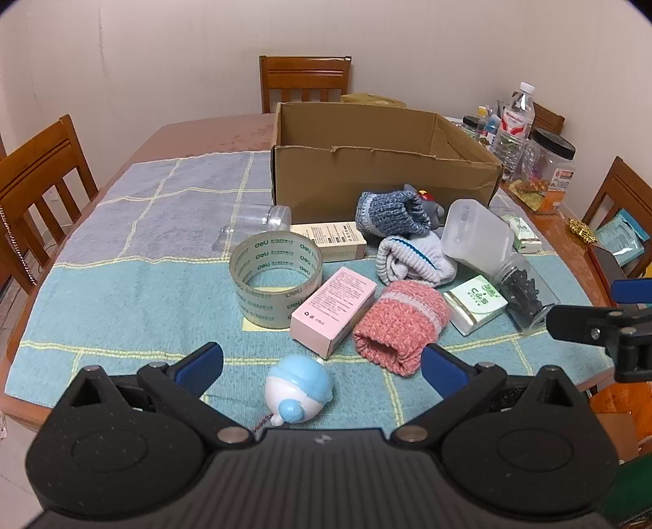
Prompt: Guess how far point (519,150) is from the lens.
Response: I'd estimate 0.485m.

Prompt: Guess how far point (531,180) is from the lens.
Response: I'd estimate 0.441m.

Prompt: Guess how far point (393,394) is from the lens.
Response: I'd estimate 0.220m.

